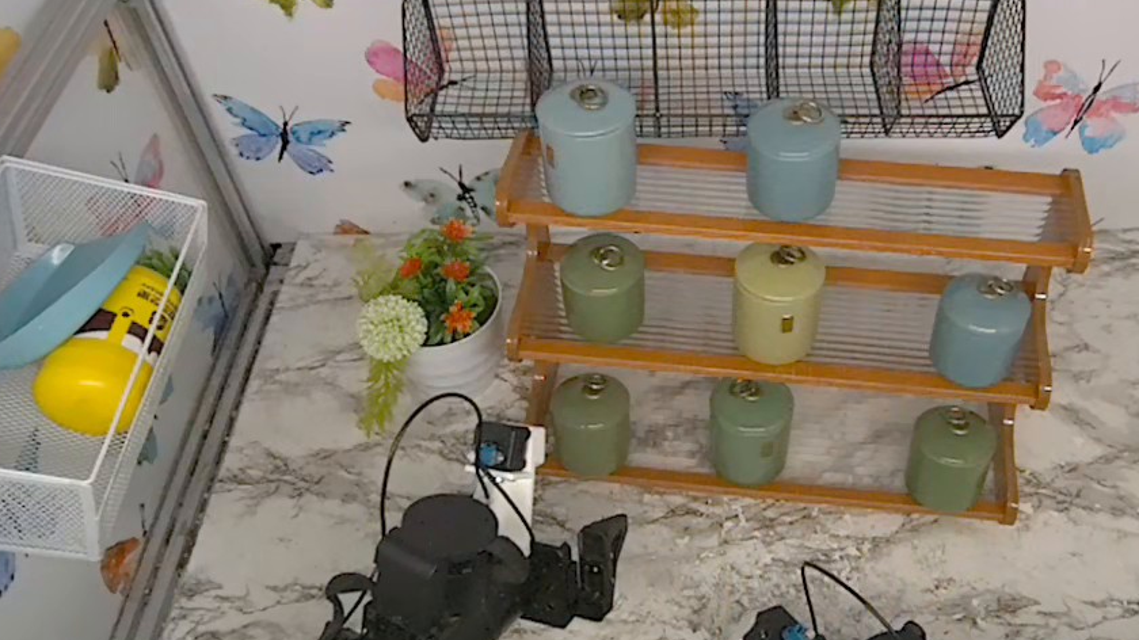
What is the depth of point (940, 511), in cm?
98.6
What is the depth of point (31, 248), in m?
0.809
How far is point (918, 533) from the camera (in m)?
0.999
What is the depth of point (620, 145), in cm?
82.2
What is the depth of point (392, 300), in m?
0.968
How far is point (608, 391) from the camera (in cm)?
97.9
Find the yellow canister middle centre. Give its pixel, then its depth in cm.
(777, 284), 88.1 cm
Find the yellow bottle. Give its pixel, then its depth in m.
(96, 381), 0.708 m
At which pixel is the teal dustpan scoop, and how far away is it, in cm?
(44, 305), 68.7 cm
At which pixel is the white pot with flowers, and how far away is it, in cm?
(435, 332), 101.1 cm
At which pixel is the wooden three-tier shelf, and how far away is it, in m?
(879, 351), 0.969 m
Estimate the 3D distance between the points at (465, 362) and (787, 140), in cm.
40.9
